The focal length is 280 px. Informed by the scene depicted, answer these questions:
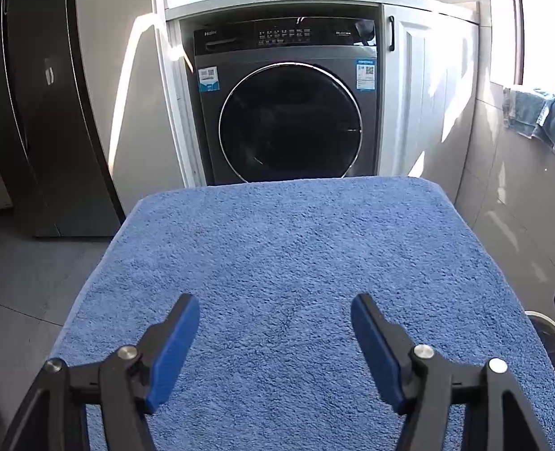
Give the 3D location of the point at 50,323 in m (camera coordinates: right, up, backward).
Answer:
(-0.990, -0.429, -0.840)

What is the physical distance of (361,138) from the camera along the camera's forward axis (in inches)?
34.48

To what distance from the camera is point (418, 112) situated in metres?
0.849

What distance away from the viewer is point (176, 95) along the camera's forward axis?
0.823 m

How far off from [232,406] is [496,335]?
285mm

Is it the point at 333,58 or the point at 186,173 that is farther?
the point at 186,173

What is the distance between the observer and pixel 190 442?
17.0 centimetres

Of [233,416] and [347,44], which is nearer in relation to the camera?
[233,416]

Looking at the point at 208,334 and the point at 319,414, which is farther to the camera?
the point at 208,334

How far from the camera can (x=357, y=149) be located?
898 millimetres

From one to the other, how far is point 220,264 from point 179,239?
9.4cm

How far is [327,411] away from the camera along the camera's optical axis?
19.2 cm

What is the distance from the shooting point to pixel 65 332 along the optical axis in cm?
25.6

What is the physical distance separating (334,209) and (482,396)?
392 millimetres

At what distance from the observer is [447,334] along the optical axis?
0.234 m

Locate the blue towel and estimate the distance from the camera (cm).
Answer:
(302, 280), 32.2 cm

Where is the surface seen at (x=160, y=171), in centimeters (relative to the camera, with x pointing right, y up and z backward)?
(-42.3, 19.4, -92.0)

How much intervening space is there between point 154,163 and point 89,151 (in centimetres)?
34.1
